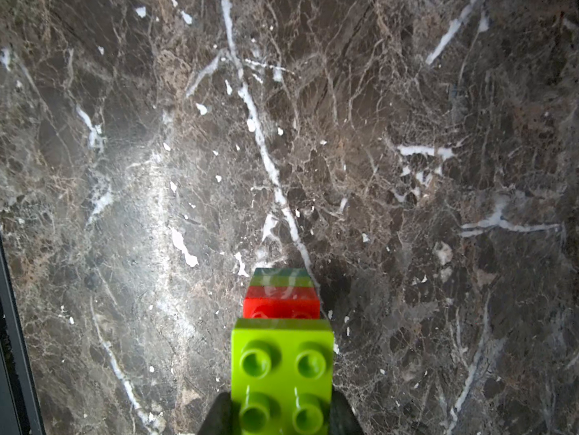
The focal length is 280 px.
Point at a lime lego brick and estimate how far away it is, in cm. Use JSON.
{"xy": [282, 350], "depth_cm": 8.3}
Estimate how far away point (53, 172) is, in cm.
19.4
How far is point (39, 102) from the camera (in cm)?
18.6
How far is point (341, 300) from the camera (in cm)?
20.2
